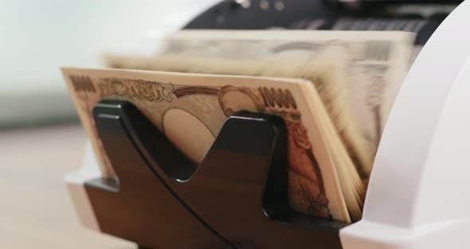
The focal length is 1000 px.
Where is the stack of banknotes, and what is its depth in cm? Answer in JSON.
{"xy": [275, 83], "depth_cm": 47.1}
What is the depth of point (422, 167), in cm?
45.0
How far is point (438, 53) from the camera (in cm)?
46.4
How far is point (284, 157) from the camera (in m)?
0.493
